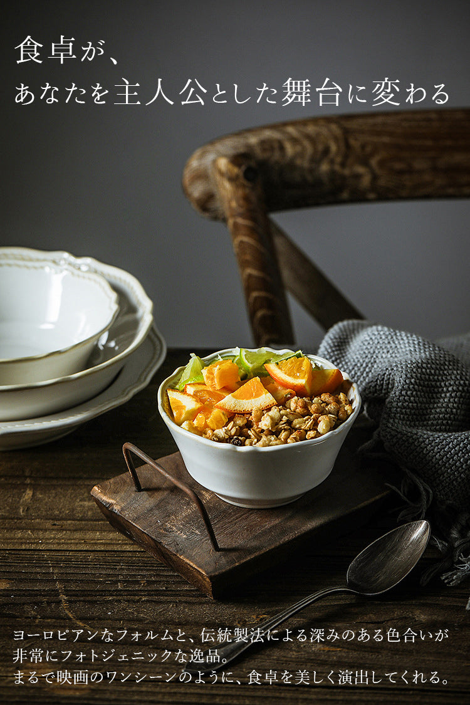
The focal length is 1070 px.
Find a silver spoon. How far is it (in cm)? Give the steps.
Location: (358, 581)
Opposite edges: (187, 672), (430, 532)
Span in the image = √((430 - 187)² + (672 - 532)²) = 280 px
Physical span ≈ 17.6 cm
Depth = focal length · physical span / span in the image = 1070 · 17.6 / 280 = 67.3 cm
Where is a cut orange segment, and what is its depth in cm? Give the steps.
Location: (247, 398)
Opposite edges: (216, 406), (269, 393)
Span in the image = √((269 - 216)² + (406 - 393)²) = 55 px
Physical span ≈ 3.6 cm
Depth = focal length · physical span / span in the image = 1070 · 3.6 / 55 = 70.0 cm
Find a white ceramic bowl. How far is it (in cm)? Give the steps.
Location: (259, 463)
Opposite edges: (182, 455), (335, 459)
Span in the image = √((335 - 182)² + (459 - 455)²) = 153 px
Physical span ≈ 9.9 cm
Depth = focal length · physical span / span in the image = 1070 · 9.9 / 153 = 69.2 cm
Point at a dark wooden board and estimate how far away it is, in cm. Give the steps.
Location: (233, 522)
Opposite edges: (114, 526), (383, 499)
Span in the image = √((383 - 114)² + (526 - 499)²) = 270 px
Physical span ≈ 17.7 cm
Depth = focal length · physical span / span in the image = 1070 · 17.7 / 270 = 70.1 cm
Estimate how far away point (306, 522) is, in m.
0.69
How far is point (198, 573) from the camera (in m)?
0.66
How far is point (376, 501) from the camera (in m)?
0.72
